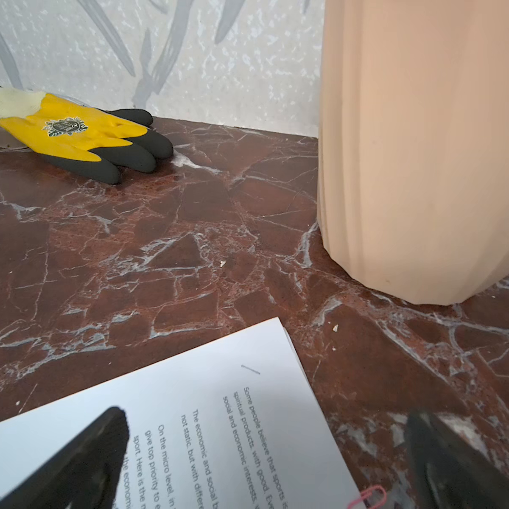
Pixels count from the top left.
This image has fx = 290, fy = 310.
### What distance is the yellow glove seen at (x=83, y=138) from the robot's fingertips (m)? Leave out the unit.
0.356

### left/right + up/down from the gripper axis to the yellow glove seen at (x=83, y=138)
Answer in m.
left 0.210 / up 0.054

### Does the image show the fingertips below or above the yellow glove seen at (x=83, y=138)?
below

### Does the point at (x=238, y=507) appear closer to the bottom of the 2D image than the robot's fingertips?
yes

